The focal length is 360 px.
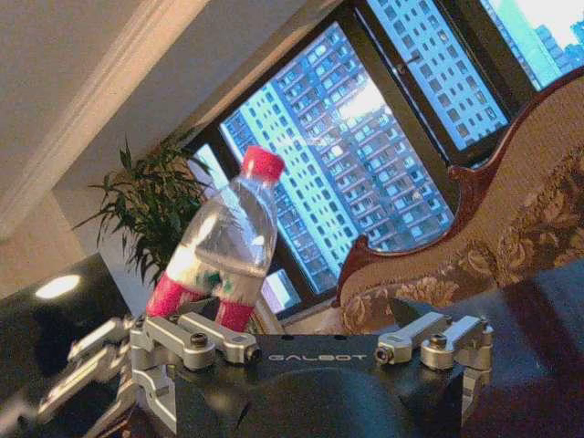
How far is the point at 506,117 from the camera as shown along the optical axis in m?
1.481

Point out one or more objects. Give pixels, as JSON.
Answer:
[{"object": "bottle", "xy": [223, 245]}]
